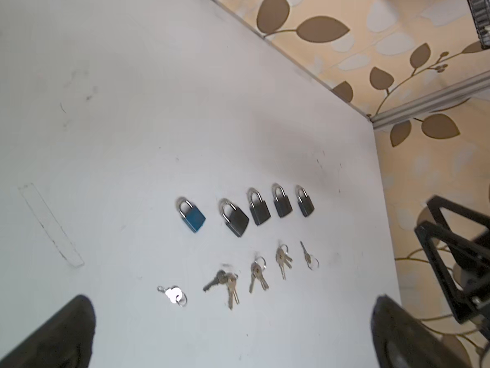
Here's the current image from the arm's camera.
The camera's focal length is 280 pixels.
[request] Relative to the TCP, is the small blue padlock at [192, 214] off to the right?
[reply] No
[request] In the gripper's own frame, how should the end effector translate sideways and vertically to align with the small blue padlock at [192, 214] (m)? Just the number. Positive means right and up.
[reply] -0.053, -0.145
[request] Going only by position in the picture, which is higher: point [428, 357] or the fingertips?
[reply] The fingertips
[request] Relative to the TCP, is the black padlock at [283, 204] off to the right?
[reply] Yes
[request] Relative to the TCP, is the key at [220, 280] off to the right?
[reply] No
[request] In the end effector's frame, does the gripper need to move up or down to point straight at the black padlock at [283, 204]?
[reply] down
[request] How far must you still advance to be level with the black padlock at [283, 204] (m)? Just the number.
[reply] 0.338
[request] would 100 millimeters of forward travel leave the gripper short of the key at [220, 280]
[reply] Yes
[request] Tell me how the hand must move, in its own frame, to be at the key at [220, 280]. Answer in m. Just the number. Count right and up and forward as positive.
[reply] -0.016, -0.221, 0.202
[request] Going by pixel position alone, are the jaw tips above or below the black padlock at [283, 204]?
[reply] Below
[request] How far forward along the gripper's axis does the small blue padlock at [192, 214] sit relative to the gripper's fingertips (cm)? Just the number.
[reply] 23.7
